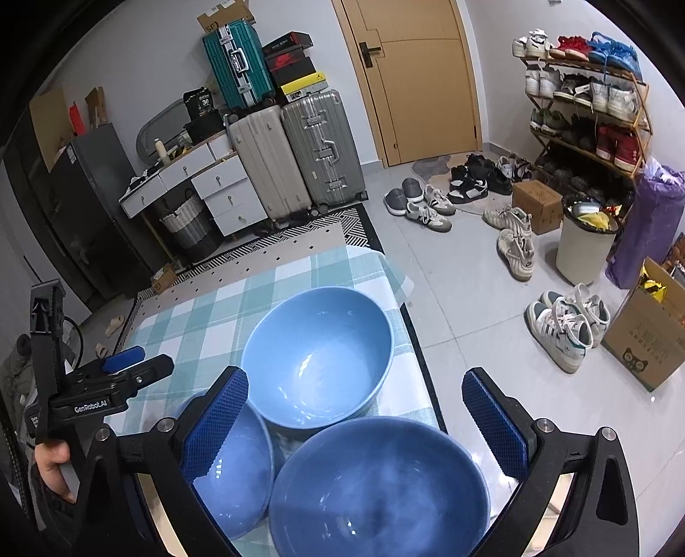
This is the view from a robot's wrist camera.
Q1. From the camera's viewpoint, is point <483, 226> closer in than point <230, 232>?
A1. yep

Q2. How far does the camera sit from point <391, 440>? Round it.
A2. 20 cm

Q3. In this picture, how far from the camera is point <483, 461>? Round it.
A3. 54 cm

Q4. How far into the scene is point <300, 287>, counting from the camera? Round it.
A4. 47 cm

Q5. From this vantage point, how far off is point <221, 204>? Round it.
A5. 146 cm

Q6. what depth is point <517, 165> at
Round it.
A6. 130 cm

